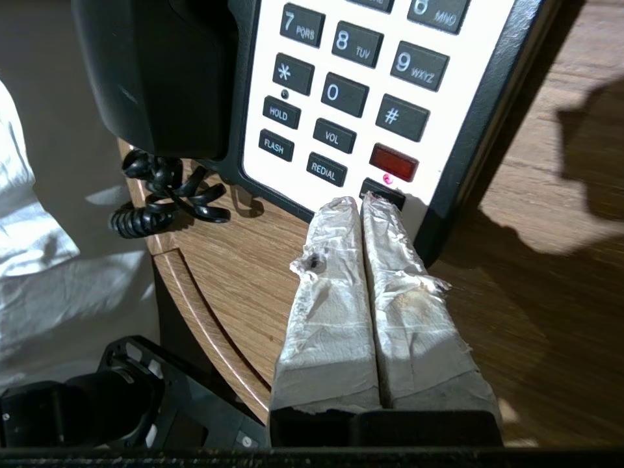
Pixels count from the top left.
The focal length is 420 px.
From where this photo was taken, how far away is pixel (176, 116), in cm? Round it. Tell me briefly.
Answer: The range from the camera to pixel (176, 116) is 14 cm.
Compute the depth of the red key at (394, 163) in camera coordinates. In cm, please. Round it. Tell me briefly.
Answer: The distance from the camera to the red key at (394, 163) is 12 cm.
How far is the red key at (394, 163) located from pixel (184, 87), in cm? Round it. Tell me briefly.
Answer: A straight line from the red key at (394, 163) to pixel (184, 87) would be 7 cm long.
